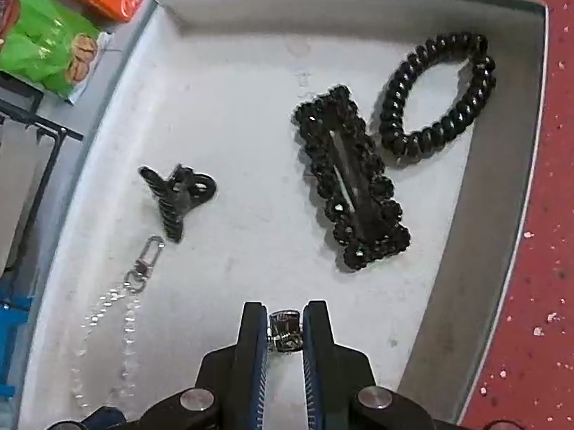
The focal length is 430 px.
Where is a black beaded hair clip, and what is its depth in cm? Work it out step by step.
Location: (352, 184)
Opposite edges: (317, 189), (383, 164)
Size in the image = √((383 − 317)² + (189 − 164)²) = 71 px
Physical size ≈ 2.9 cm
Depth = focal length × physical size / size in the image = 430 × 2.9 / 71 = 17.6 cm
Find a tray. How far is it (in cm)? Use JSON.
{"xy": [216, 67], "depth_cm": 22.9}
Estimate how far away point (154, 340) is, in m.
0.203
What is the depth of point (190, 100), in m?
0.231
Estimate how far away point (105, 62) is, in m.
1.229
